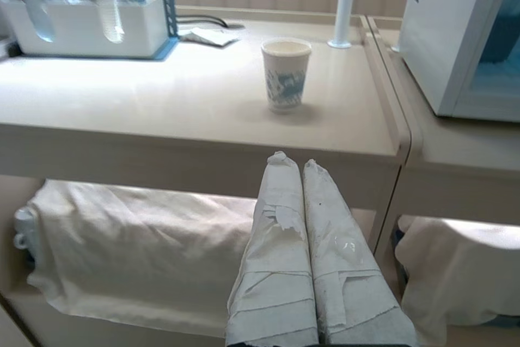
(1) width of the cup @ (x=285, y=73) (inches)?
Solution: 2.4
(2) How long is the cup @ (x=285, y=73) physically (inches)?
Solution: 4.2
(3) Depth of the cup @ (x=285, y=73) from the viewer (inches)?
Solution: 20.2
